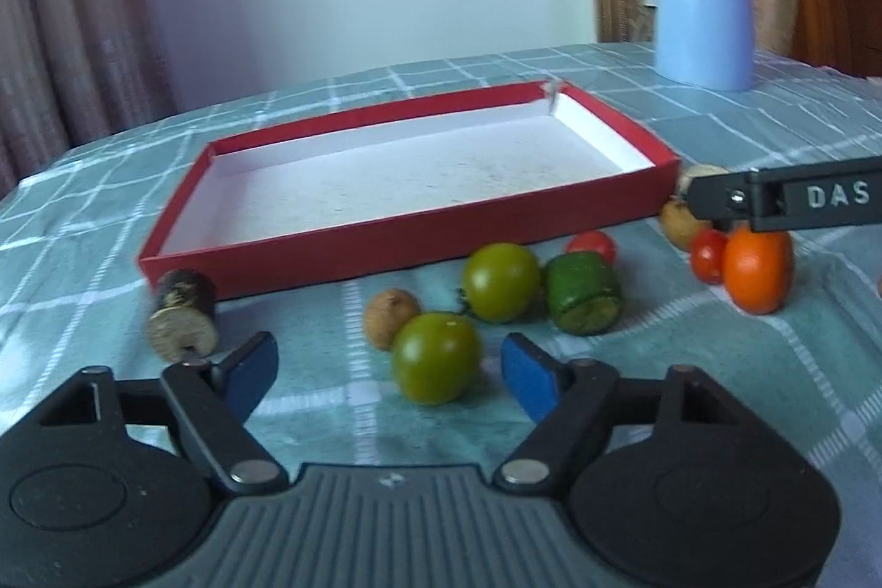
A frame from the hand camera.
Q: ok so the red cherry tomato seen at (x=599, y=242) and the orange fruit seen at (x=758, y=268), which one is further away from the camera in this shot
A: The red cherry tomato
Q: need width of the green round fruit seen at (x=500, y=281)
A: 0.034m
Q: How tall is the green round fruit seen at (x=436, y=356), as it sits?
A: 0.029m
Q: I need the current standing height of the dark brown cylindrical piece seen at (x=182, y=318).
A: 0.029m
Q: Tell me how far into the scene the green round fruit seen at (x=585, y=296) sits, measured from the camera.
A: 0.168m
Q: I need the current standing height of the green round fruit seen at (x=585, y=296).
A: 0.026m
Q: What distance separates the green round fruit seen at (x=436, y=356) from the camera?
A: 0.152m
